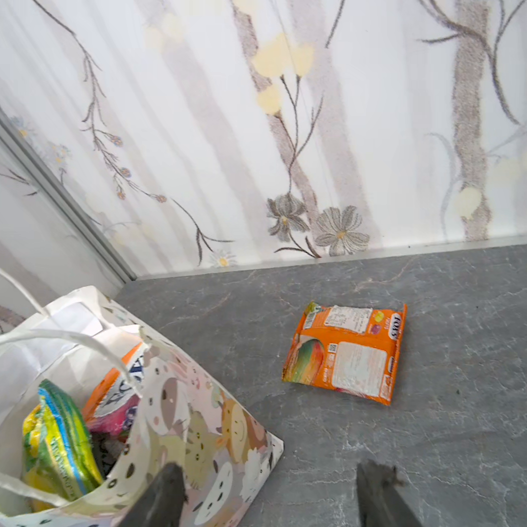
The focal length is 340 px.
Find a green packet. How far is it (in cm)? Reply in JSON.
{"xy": [61, 471], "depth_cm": 23.4}
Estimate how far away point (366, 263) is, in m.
0.589
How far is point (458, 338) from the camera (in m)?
0.433
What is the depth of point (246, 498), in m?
0.349
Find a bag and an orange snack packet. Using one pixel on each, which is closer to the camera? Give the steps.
Bag: pixel (195, 428), depth ≈ 25.9 cm
Orange snack packet: pixel (345, 348), depth ≈ 45.1 cm
Comparison: 25.9 < 45.1
Closer to the camera: bag
